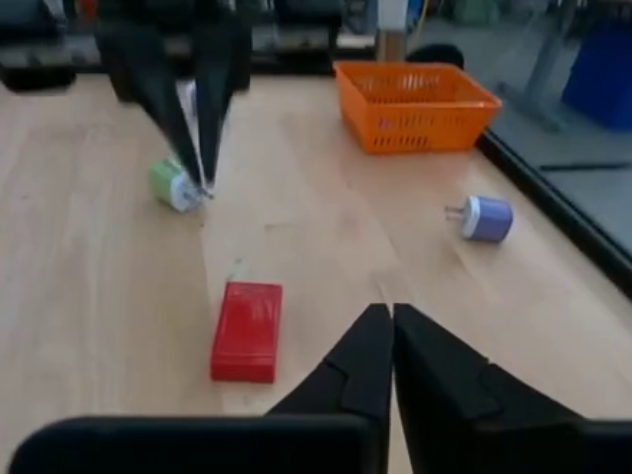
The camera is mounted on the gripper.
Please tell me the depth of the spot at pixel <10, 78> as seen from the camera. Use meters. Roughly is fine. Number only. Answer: 0.25
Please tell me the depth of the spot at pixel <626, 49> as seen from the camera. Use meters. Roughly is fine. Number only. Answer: 2.49
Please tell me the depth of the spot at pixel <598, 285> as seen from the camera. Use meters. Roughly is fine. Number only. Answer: 0.34
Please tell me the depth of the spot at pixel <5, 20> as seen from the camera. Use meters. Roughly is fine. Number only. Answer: 0.22
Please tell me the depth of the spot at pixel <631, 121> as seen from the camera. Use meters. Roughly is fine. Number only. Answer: 2.67
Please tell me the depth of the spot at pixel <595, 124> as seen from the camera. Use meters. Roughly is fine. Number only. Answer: 2.75
